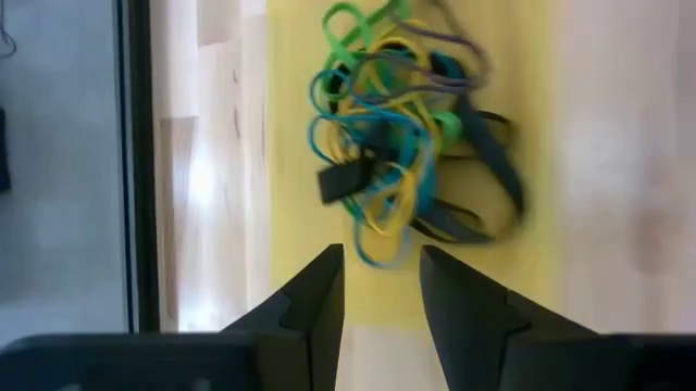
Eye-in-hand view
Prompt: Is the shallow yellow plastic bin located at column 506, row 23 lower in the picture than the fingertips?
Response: No.

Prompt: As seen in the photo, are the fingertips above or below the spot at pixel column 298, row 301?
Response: Above.

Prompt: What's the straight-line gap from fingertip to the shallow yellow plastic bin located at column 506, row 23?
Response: 16.2 centimeters.

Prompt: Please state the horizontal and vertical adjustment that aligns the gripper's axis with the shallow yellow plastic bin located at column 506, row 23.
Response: Right 7.5 centimeters and up 8.1 centimeters.

